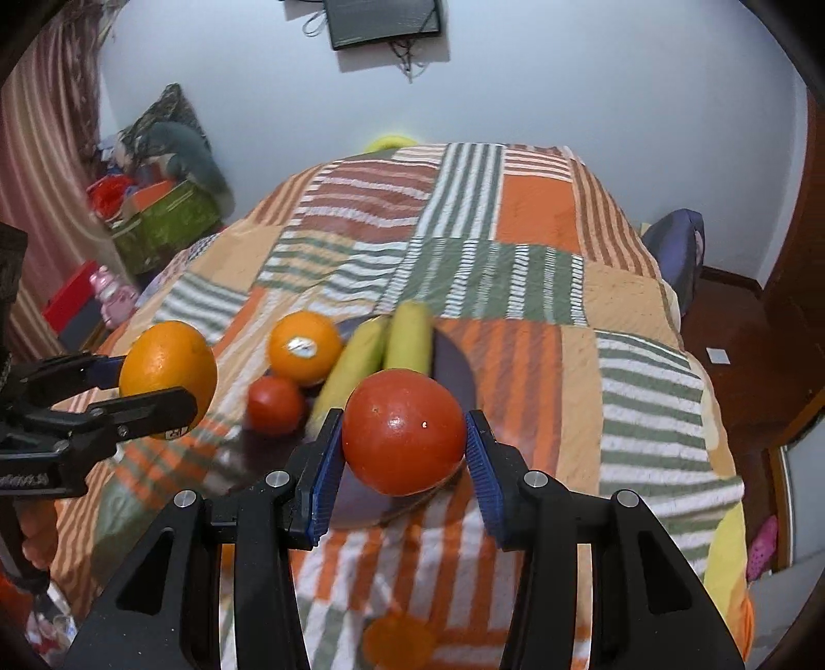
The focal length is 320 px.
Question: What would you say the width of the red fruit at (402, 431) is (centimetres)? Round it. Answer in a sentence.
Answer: Side to side, the width of the red fruit at (402, 431) is about 4 cm.

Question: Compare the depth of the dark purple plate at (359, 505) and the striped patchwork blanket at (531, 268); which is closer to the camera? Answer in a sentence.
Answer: Checking the dark purple plate at (359, 505) against the striped patchwork blanket at (531, 268), the one with less depth is the dark purple plate.

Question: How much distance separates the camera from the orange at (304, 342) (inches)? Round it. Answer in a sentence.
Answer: The camera is separated from the orange at (304, 342) by 9 in.

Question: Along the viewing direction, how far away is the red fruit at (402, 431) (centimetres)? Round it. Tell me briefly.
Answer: The red fruit at (402, 431) sits 9 cm from the camera.

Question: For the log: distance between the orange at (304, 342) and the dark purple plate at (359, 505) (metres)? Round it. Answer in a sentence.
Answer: Measured point to point, the orange at (304, 342) and the dark purple plate at (359, 505) are 0.13 m apart.

